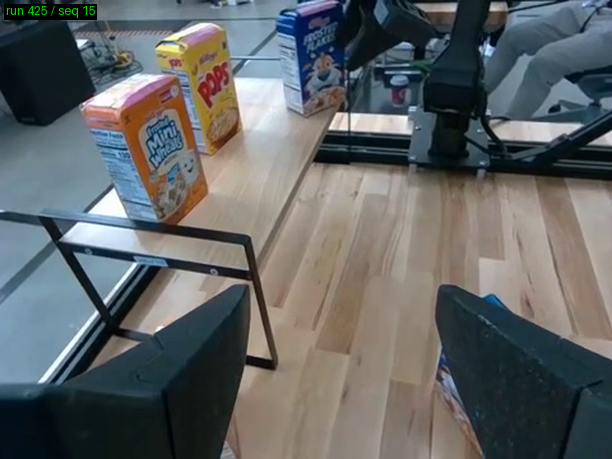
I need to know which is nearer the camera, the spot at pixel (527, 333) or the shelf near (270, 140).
The spot at pixel (527, 333)
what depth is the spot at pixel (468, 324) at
8.7 centimeters
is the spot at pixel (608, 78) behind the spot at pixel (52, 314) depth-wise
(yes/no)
Yes
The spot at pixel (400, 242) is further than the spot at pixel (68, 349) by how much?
10.5 centimeters
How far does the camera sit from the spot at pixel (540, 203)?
59.8 centimeters
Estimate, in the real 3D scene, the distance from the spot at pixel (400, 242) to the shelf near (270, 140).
22.1 centimeters
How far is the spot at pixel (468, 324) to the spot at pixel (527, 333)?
1.3 centimeters
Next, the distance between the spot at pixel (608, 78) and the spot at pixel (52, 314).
261.6 centimeters
